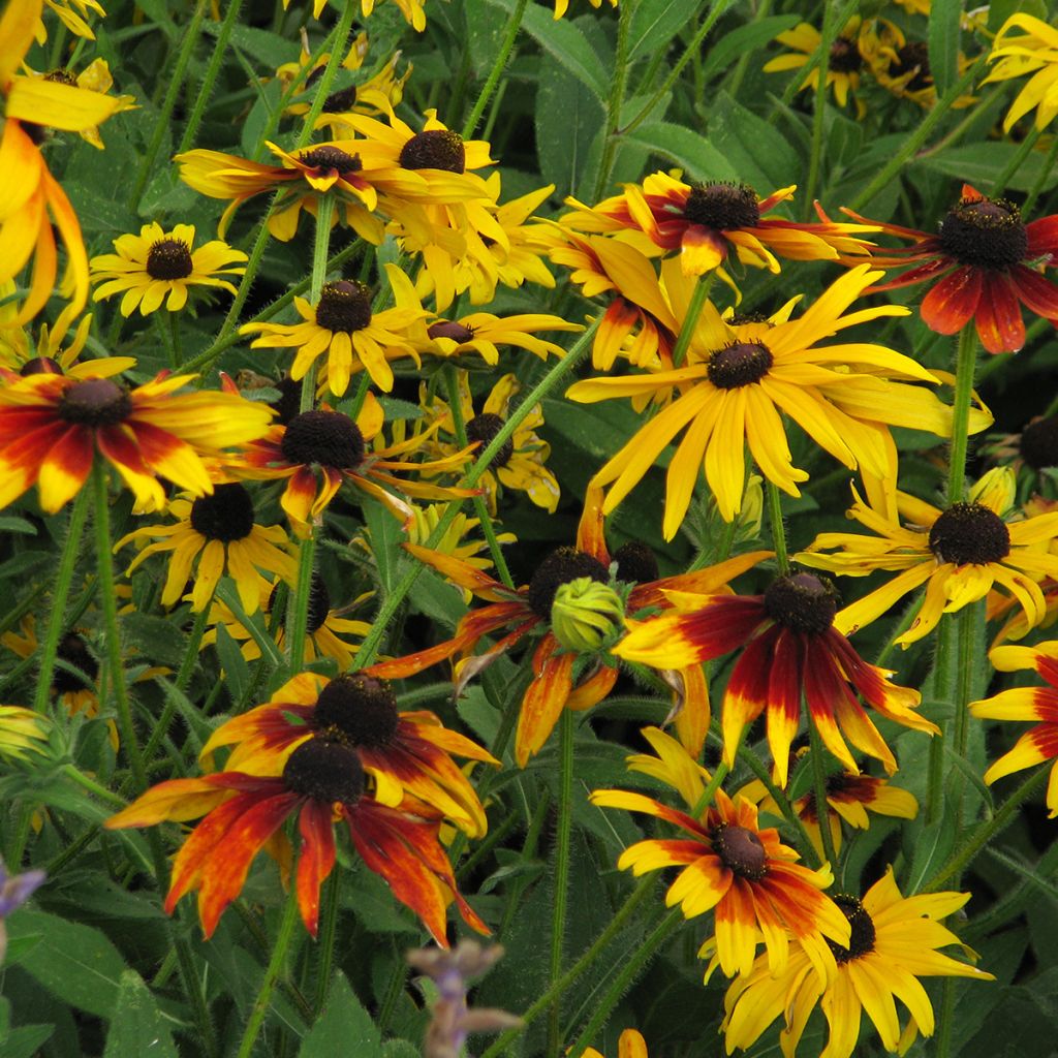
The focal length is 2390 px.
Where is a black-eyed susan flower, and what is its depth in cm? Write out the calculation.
Position in the image: (757, 401)
Edges: (596, 474), (916, 363)
Span in the image = sqrt((916 - 596)^2 + (474 - 363)^2) = 339 px
Physical span: about 7.8 cm
Depth = focal length * physical span / span in the image = 2390 * 7.8 / 339 = 55.0 cm
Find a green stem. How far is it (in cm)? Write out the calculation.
Position in the image: (60, 602)
Edges: (38, 710), (83, 488)
Span in the image = sqrt((83 - 38)^2 + (710 - 488)^2) = 227 px
Physical span: about 4.6 cm
Depth = focal length * physical span / span in the image = 2390 * 4.6 / 227 = 48.4 cm
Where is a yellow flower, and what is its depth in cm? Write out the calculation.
Position in the image: (162, 268)
Edges: (92, 277), (246, 257)
Span in the image = sqrt((246 - 92)^2 + (277 - 257)^2) = 155 px
Physical span: about 4.5 cm
Depth = focal length * physical span / span in the image = 2390 * 4.5 / 155 = 69.4 cm
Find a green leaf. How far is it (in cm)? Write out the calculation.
Position in the image: (71, 961)
Edges: (13, 914), (117, 999)
Span in the image = sqrt((117 - 13)^2 + (999 - 914)^2) = 134 px
Physical span: about 2.8 cm
Depth = focal length * physical span / span in the image = 2390 * 2.8 / 134 = 49.9 cm
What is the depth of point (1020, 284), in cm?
58.8
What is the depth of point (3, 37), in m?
0.44
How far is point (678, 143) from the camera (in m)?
0.72
